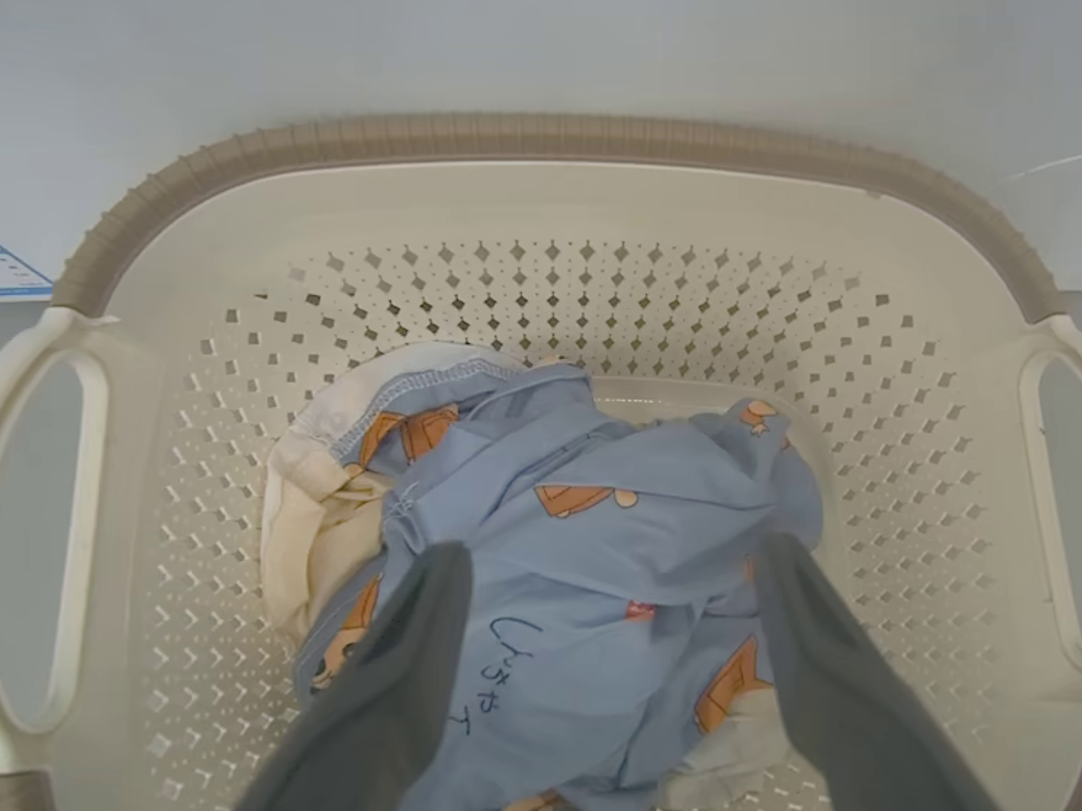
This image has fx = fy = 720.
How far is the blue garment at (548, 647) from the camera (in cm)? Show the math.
Actual size ~ 13.8 cm
Opposite edges: (521, 798), (593, 397)
Apparent size = sqrt((593 - 521)**2 + (798 - 397)**2) = 407 px
Distance from the camera = focal length * actual size / apparent size = 720 * 13.8 / 407 = 24.4 cm
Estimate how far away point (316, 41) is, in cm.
17.5
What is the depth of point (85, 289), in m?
0.183
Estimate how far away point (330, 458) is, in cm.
28.7
